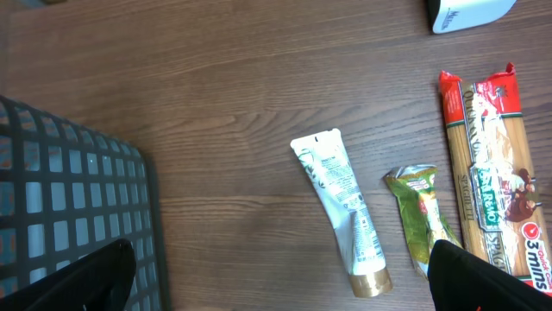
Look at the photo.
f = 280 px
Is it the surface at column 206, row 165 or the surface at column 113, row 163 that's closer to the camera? the surface at column 113, row 163
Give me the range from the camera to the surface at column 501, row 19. about 36.9 centimetres
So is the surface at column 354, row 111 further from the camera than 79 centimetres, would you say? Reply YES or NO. NO
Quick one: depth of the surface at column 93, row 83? about 49.9 centimetres
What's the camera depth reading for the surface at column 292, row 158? about 40.8 centimetres
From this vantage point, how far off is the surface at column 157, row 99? about 46.7 centimetres
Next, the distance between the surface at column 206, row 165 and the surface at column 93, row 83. about 27.1 centimetres
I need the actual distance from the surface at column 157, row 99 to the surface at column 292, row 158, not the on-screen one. about 25.0 centimetres
